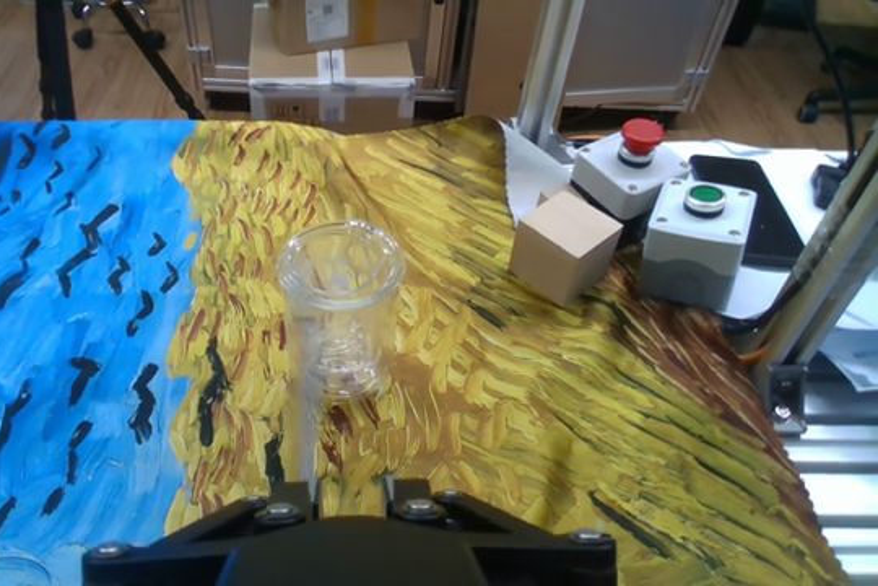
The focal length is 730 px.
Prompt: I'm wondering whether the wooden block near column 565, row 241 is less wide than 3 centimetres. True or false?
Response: False

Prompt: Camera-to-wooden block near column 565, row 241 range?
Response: About 57.4 centimetres from the camera.

